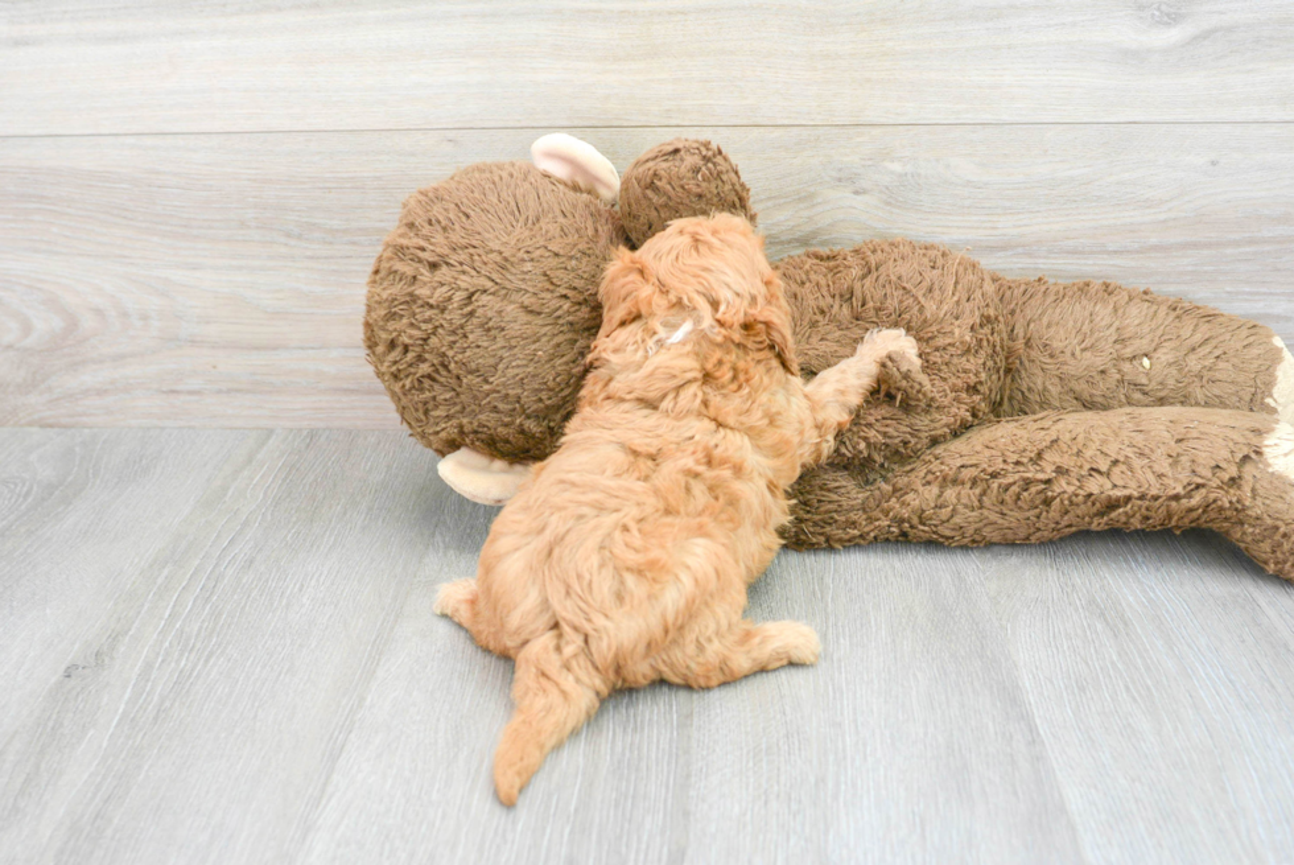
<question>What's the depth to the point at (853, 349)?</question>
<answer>Roughly 797 millimetres.</answer>
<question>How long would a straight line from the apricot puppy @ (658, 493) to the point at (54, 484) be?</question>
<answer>Roughly 517 millimetres.</answer>
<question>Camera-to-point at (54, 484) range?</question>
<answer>Roughly 941 millimetres.</answer>
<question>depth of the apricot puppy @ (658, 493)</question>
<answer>Roughly 683 millimetres.</answer>
